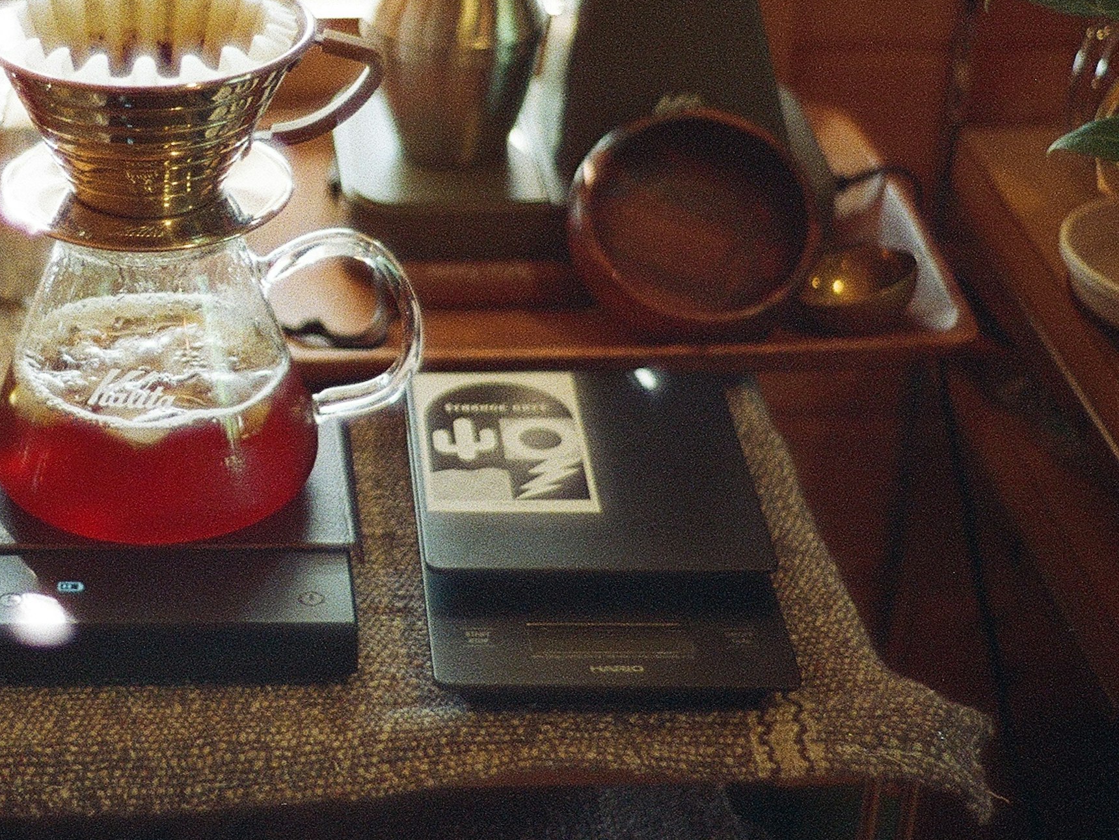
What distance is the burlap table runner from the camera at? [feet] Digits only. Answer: 3.5
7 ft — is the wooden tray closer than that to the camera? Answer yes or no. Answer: Yes
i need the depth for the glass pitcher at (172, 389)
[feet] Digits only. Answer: 3.6
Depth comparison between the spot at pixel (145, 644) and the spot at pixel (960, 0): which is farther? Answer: spot at pixel (960, 0)
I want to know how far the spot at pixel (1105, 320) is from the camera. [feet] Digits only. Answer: 4.1
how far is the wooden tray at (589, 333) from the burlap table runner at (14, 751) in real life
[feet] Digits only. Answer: 1.0
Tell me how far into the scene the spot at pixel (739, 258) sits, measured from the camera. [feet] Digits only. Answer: 4.0
